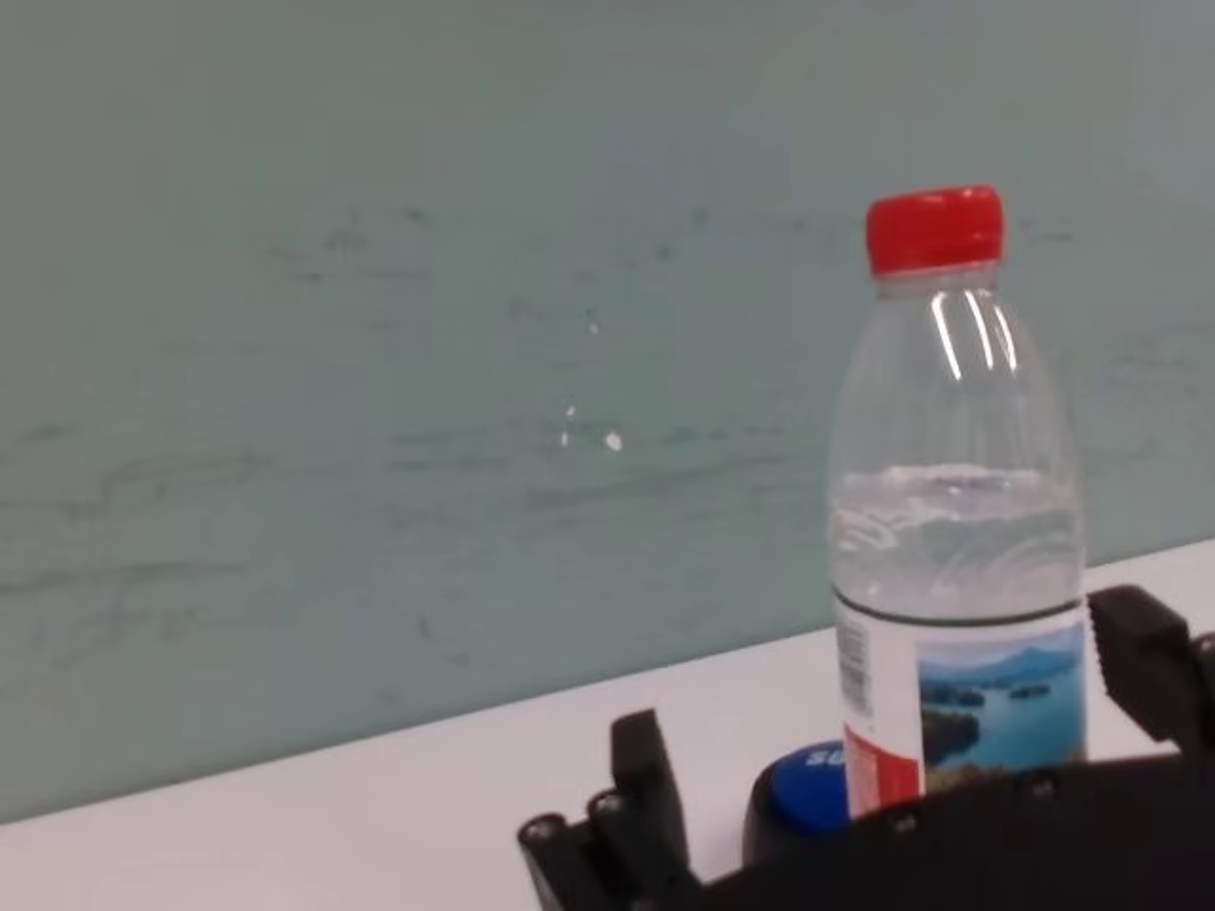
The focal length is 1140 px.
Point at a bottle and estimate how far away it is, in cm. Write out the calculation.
Pixel: (955, 522)
Edge pixels: (828, 508), (1079, 488)
Size in pixels = √((1079 − 828)² + (508 − 488)²) = 252 px
True size ≈ 6.1 cm
Depth = focal length × true size ÷ size in pixels = 1140 × 6.1 ÷ 252 = 27.6 cm
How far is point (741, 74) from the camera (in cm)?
56.4
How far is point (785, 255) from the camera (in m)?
0.59
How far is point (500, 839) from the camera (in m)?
0.44
